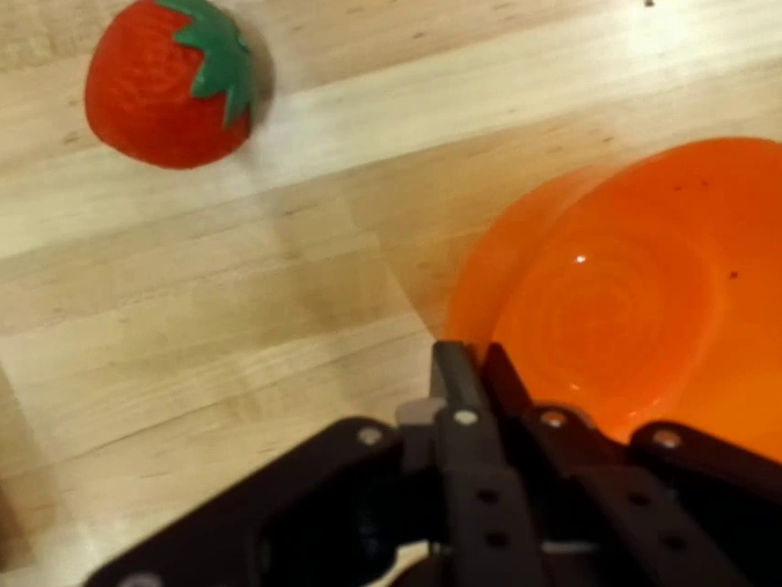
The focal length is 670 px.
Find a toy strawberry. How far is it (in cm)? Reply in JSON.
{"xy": [169, 83], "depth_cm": 16.7}
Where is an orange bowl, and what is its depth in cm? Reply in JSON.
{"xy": [698, 288], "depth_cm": 21.0}
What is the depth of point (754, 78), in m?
0.21
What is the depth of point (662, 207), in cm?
19.8
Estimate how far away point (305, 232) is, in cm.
22.4
